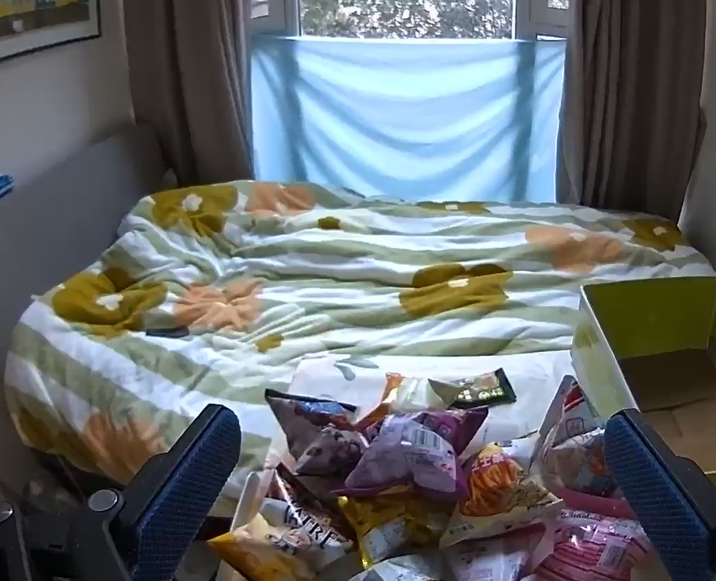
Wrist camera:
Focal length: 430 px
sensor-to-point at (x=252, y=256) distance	1.3 metres
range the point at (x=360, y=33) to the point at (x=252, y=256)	1.0 metres
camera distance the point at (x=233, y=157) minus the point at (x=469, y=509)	1.3 metres
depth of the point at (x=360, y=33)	1.5 metres
